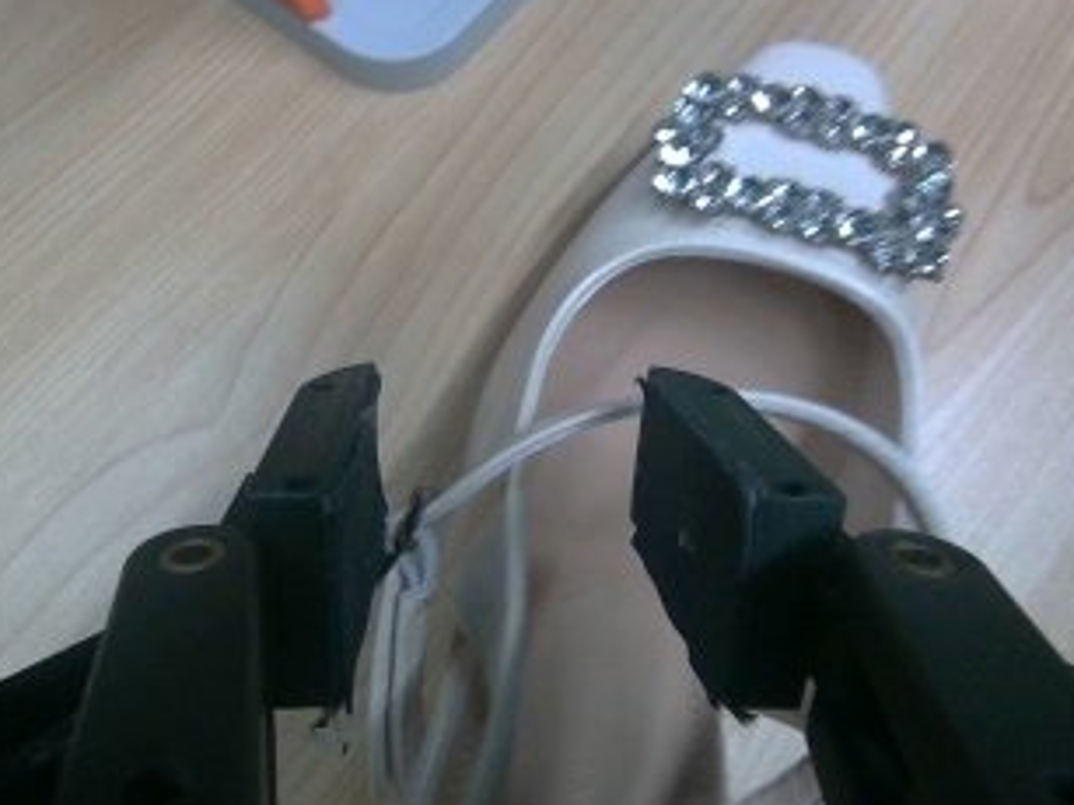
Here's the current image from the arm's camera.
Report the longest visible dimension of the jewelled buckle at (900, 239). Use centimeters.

~5.8 centimeters.

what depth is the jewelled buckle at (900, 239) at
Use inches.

~5.4 inches.

